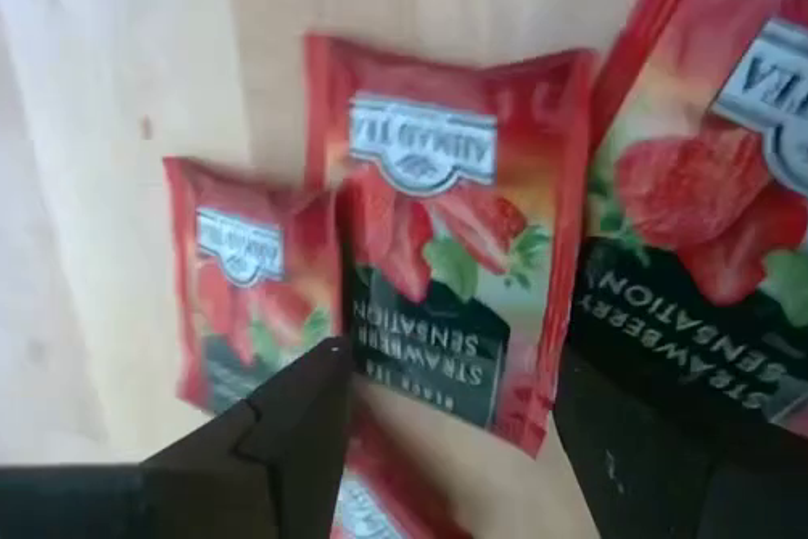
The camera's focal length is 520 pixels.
How far away is the red strawberry sachet near (x=453, y=235) from the hand's fingertips? Answer: 3 cm in a straight line.
